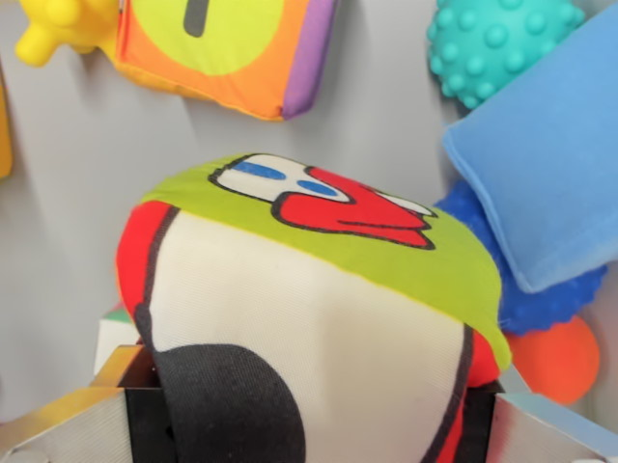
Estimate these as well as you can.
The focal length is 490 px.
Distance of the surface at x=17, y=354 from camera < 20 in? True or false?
true
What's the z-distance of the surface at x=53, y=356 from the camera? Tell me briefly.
Roughly 12 in.
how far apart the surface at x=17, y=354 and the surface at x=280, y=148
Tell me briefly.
Estimated: 8 in.
